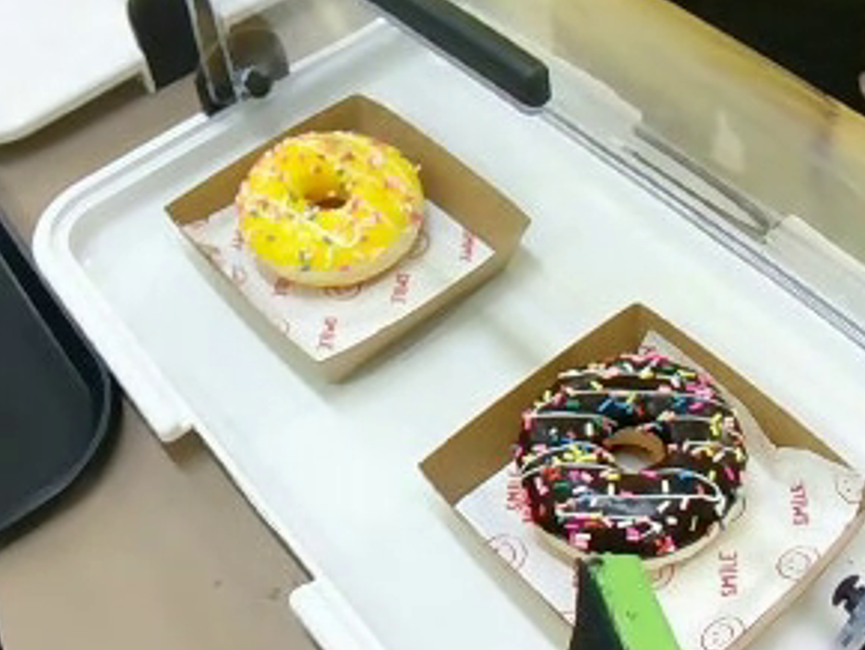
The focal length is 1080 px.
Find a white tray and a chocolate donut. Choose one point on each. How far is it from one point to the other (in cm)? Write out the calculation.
White tray: at (428, 627), depth ≈ 41.1 cm
Chocolate donut: at (633, 454), depth ≈ 41.6 cm
Gap in the image plane ≈ 10.7 cm
Depth gap = 41.6 − 41.1 = 0.5 cm
Distance = √(gap in the image plane² + depth gap²) = √(10.7² + 0.5²) = 10.7 cm
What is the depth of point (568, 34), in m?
0.376
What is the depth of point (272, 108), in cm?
62.0
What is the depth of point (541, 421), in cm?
42.9
